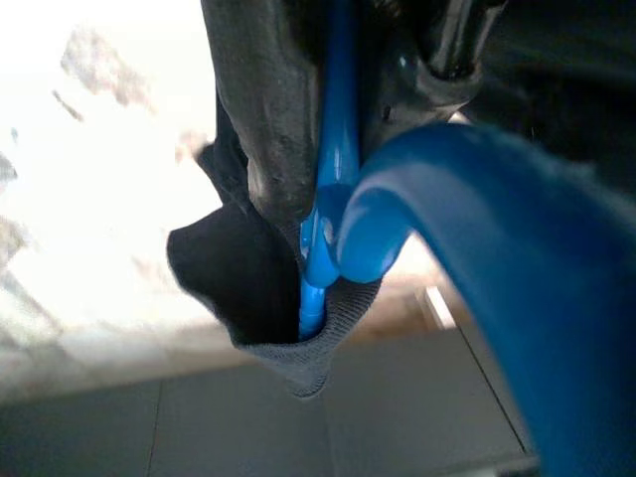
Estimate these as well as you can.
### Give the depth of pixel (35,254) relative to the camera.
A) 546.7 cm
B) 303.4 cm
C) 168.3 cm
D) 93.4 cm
D

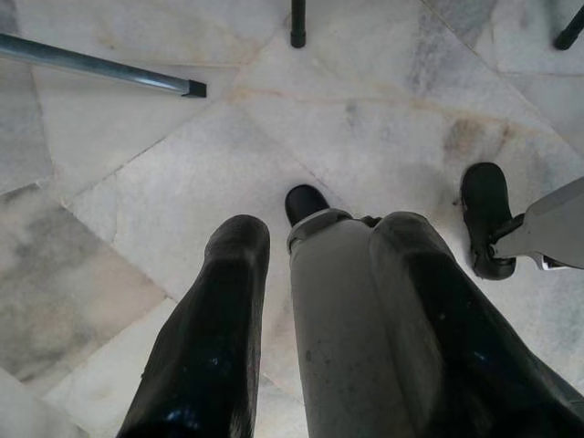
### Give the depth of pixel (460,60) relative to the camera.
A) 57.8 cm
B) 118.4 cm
A

